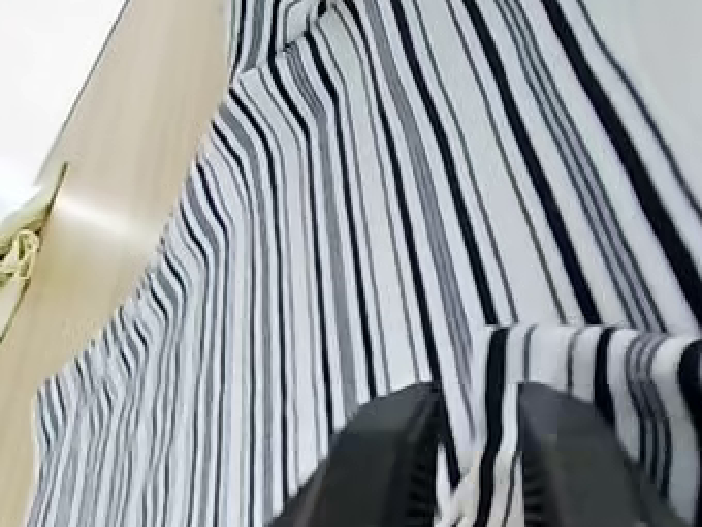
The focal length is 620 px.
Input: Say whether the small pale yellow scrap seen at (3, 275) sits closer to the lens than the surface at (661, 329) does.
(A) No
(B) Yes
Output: A
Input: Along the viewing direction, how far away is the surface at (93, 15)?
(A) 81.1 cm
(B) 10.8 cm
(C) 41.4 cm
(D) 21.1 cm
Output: A
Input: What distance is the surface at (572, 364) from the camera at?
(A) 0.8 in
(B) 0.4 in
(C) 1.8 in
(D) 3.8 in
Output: D
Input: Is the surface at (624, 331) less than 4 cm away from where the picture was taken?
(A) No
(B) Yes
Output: A
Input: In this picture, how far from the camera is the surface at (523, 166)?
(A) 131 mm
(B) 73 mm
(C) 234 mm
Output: A
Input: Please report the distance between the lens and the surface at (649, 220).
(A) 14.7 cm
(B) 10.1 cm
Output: B
